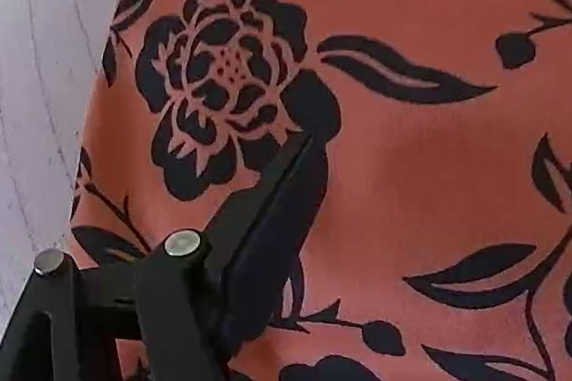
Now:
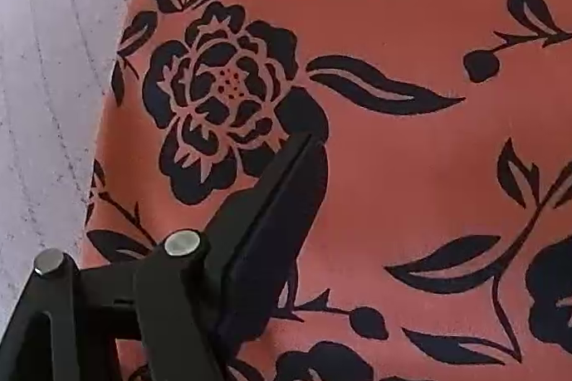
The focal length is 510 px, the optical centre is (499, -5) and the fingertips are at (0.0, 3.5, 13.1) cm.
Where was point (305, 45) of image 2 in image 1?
[316, 23]
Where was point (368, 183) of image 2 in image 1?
[385, 182]
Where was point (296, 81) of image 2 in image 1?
[305, 64]
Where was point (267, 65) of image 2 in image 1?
[273, 44]
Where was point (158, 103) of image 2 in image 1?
[152, 85]
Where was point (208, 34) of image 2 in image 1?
[209, 9]
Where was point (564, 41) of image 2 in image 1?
out of view
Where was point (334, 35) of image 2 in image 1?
[349, 12]
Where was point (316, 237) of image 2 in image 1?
[325, 241]
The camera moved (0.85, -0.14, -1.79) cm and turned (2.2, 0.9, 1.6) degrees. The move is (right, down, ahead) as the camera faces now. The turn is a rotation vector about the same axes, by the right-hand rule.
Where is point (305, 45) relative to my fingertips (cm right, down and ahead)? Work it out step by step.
Match in image 1: (316, 23)
Lens distortion: small
Corrected for the turn = (316, 23) rotated by (-2.2, -0.9, -1.6) degrees = (307, 48)
Disparity in y = 48 − 45 = 3 px, too small to triangulate
Estimated depth ≈ 17.0 cm
Right of the camera ≈ -6.8 cm
Down from the camera ≈ 1.7 cm
From the fingertips = (right, down, depth) − fingertips = (-6.8, 1.7, 17.0) − (0.0, 3.5, 13.1) = (-6.8, -1.8, 3.9) cm
Would closing now pinch that exact spot? no
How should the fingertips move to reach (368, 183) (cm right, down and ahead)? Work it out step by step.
Match in image 1: (385, 182)
Lens distortion: too large to triangulate
Estimated depth ≈ 14.3 cm
Right of the camera ≈ -4.0 cm
Down from the camera ≈ 5.7 cm
From the fingertips = (right, down, depth) − fingertips = (-4.0, 5.7, 14.3) − (0.0, 3.5, 13.1) = (-4.0, 2.2, 1.2) cm
Would closing now pinch that exact spot? no
